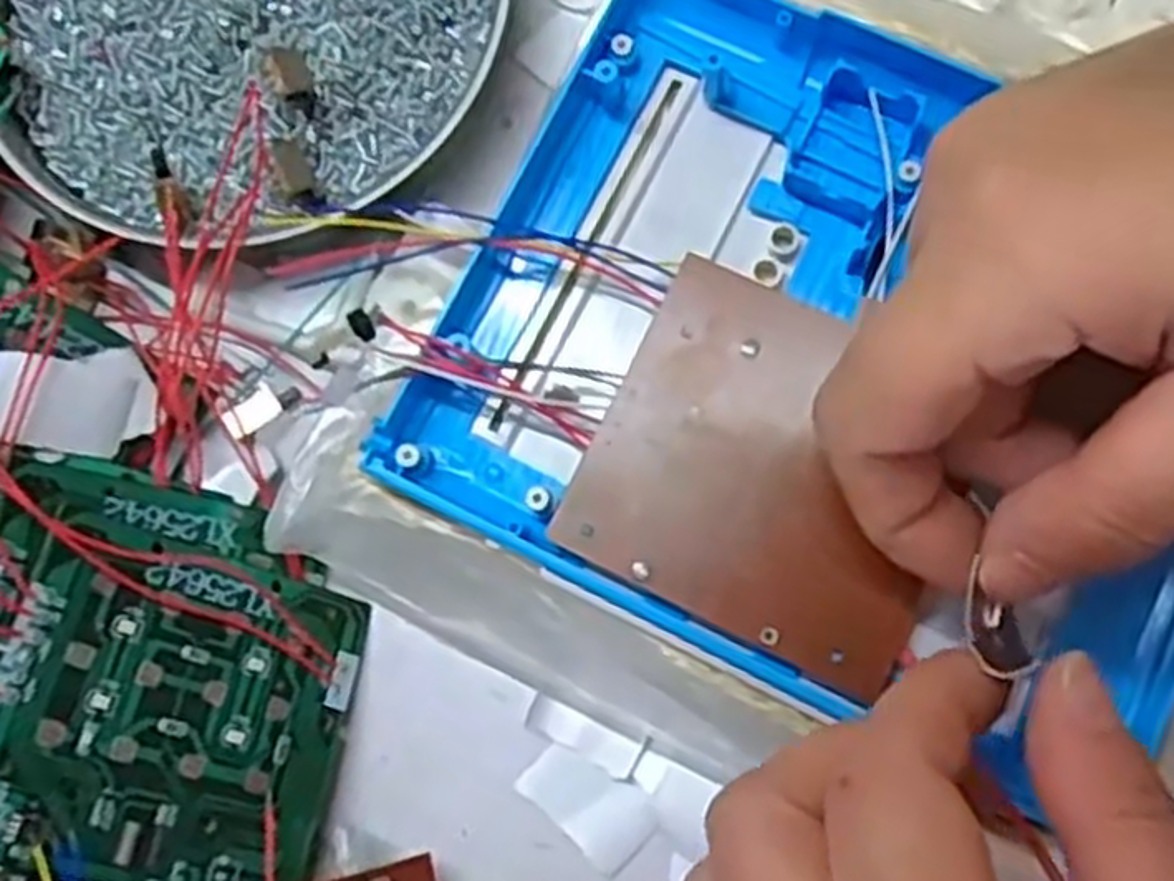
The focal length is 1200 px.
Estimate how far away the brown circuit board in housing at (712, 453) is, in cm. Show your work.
Edges: (585, 450), (917, 619)
True size ≈ 7.6 cm
Apparent size = sqrt((917 - 585)^2 + (619 - 450)^2) = 373 px
Distance from the camera = focal length * true size / apparent size = 1200 * 7.6 / 373 = 24.5 cm
